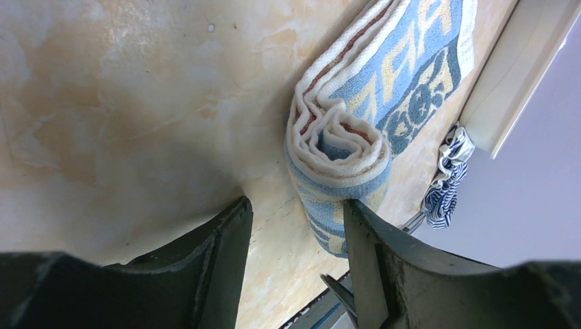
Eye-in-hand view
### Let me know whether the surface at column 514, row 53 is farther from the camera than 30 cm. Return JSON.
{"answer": true}

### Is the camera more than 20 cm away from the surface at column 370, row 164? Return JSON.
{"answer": false}

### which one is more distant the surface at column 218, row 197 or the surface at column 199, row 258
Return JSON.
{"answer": "surface at column 218, row 197"}

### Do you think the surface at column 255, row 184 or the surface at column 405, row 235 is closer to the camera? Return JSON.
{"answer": "surface at column 405, row 235"}

